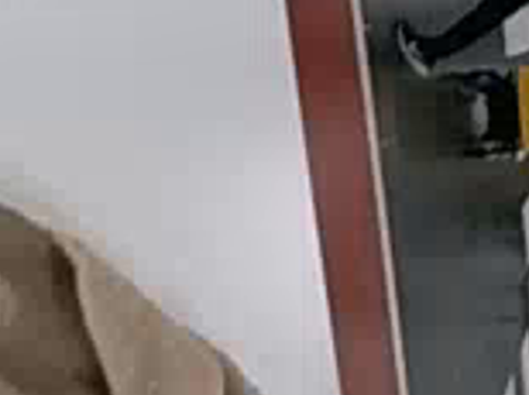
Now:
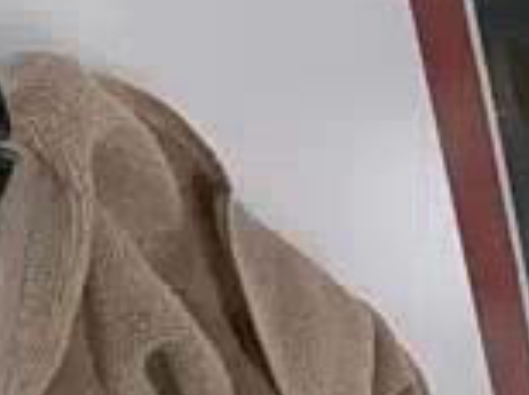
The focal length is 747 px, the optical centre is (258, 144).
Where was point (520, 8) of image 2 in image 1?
[407, 46]
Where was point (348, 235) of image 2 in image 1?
[215, 283]
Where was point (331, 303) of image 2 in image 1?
[189, 357]
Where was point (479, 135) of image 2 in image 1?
[360, 166]
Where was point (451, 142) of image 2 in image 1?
[333, 171]
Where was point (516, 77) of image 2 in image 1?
[399, 112]
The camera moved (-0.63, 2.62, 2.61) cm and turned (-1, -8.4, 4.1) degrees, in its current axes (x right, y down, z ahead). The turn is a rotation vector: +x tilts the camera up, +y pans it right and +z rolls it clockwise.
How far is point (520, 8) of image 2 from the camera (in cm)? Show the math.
In image 1: (407, 46)
Lens distortion: small
With the camera's turn undone = (407, 46) rotated by (1, 8.4, -4.1) degrees = (517, 14)
Disparity in y = 14 - 8 = 6 px, too small to triangulate
Depth by eye ≈ 368.1 cm
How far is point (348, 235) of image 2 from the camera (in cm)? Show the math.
In image 1: (215, 283)
Lens distortion: small
With the camera's turn undone = (215, 283) rotated by (1, 8.4, -4.1) degrees = (334, 269)
Disparity in y = 269 - 235 = 34 px
Pixels from centre = 269 - 144 = 125 px
Depth = (focal length · move down - pixels from centre · move ahead) / disparity = (747 · 2.62 - 125 · 2.61) / 34 = (1957.14 - 326.25) / 34 = 1630.89 / 34 = 48.0 cm
